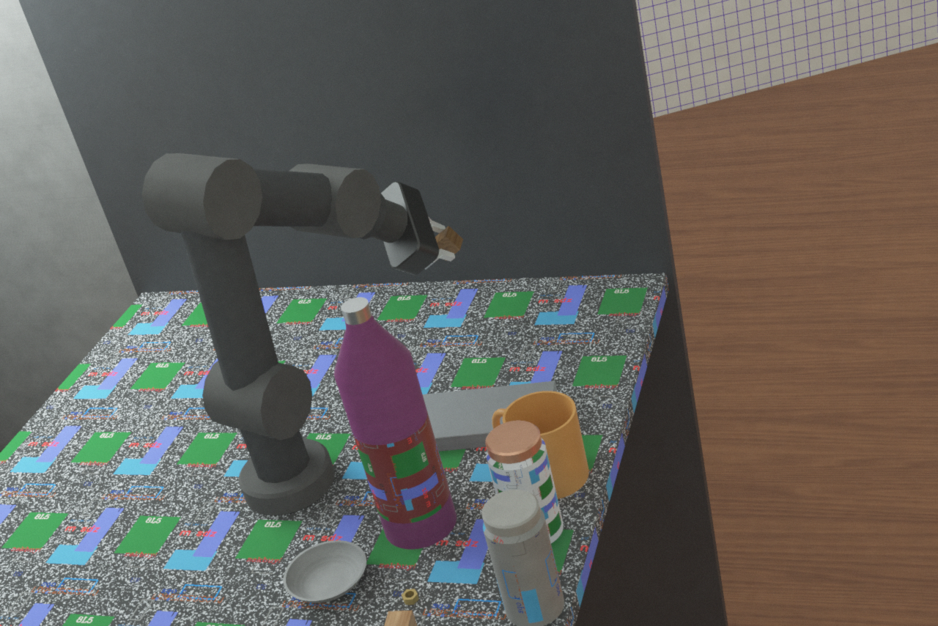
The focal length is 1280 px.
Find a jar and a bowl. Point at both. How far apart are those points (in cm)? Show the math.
Jar: at (524, 468), depth ≈ 137.9 cm
Bowl: at (325, 571), depth ≈ 148.4 cm
Difference across the image ≈ 26.2 cm
Depth difference = 148.4 - 137.9 = 10.5 cm
Total distance = √(difference across the image² + depth difference²) = √(26.2² + 10.5²) = 28.2 cm
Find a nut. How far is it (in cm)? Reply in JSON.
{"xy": [408, 594], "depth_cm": 142.1}
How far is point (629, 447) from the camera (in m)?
2.098
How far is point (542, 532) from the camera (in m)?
1.290
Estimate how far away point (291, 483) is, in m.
1.589
